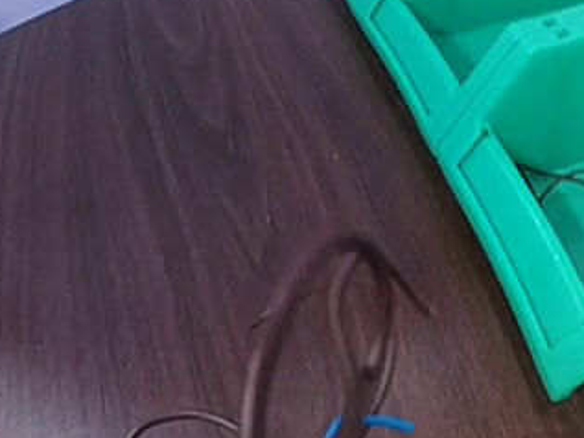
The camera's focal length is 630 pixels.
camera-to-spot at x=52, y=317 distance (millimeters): 291
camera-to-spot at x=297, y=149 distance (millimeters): 327
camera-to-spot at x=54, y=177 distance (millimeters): 360
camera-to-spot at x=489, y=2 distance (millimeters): 342
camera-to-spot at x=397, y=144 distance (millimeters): 315
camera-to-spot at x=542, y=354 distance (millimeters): 196
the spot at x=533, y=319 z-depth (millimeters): 203
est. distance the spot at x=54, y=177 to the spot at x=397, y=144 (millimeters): 203
